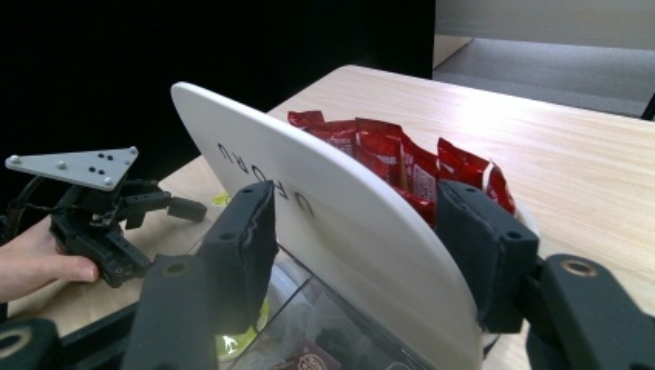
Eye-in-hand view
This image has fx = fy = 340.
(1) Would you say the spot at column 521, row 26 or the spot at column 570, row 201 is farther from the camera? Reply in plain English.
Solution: Farther: the spot at column 521, row 26
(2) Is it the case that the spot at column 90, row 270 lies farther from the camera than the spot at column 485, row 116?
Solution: No.
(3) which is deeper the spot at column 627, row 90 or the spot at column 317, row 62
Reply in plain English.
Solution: The spot at column 627, row 90 is more distant.
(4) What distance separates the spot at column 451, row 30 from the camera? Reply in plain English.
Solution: Close to 1.528 metres.
